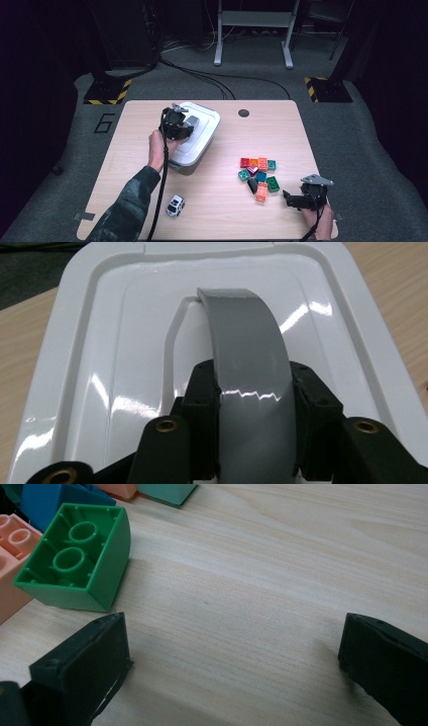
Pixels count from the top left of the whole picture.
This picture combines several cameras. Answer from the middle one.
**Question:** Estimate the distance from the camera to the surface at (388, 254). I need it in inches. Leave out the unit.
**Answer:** 13.2

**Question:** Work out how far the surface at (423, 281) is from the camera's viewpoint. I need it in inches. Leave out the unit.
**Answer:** 12.3

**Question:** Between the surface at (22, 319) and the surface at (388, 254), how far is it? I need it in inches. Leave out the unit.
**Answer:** 17.7

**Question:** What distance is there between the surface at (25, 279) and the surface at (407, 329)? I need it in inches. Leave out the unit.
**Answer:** 58.7

